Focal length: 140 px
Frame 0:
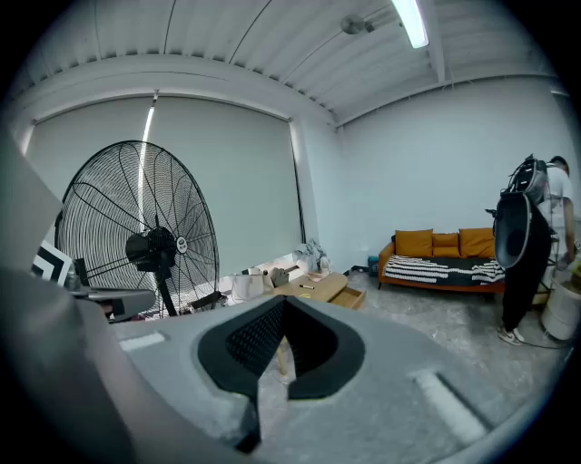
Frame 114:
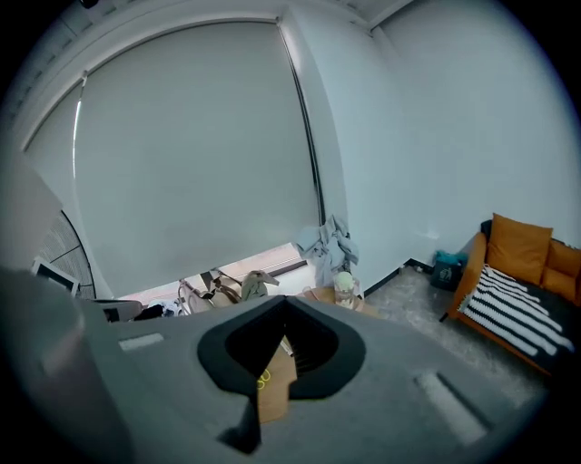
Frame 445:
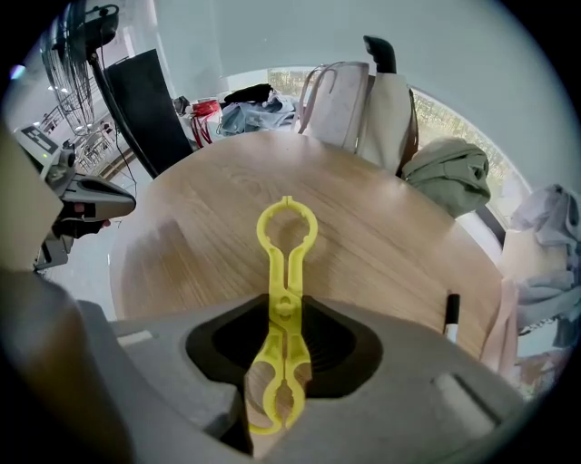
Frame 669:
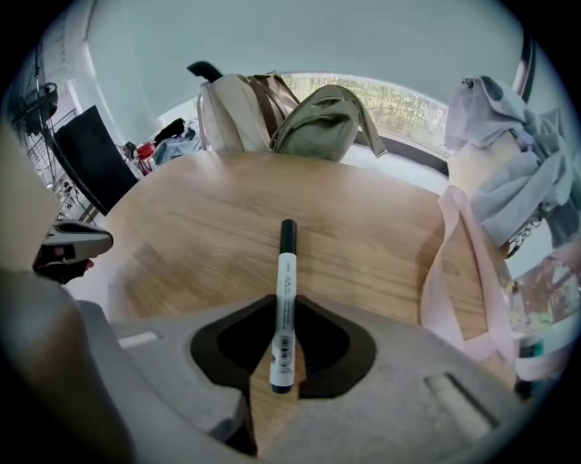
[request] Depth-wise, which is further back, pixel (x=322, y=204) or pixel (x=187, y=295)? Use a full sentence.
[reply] Of the two, pixel (x=322, y=204) and pixel (x=187, y=295), the farther is pixel (x=322, y=204).
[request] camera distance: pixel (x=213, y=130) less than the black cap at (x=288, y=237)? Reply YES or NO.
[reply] NO
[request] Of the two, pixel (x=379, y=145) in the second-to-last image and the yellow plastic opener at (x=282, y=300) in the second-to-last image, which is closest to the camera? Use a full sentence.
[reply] In the comparison between pixel (x=379, y=145) in the second-to-last image and the yellow plastic opener at (x=282, y=300) in the second-to-last image, the closer to the camera is the yellow plastic opener at (x=282, y=300) in the second-to-last image.
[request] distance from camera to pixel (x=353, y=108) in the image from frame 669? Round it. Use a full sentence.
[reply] Measured from the camera, pixel (x=353, y=108) in the image from frame 669 is 0.2 metres away.
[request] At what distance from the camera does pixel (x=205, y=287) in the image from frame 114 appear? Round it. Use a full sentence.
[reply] Pixel (x=205, y=287) in the image from frame 114 appears at a camera distance of 0.8 metres.
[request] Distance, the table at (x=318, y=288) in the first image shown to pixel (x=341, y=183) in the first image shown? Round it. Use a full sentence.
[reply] The table at (x=318, y=288) in the first image shown and pixel (x=341, y=183) in the first image shown sit about 1.7 metres from each other.
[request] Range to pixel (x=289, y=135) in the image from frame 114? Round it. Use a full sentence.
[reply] Pixel (x=289, y=135) in the image from frame 114 is at a depth of 0.8 metres.
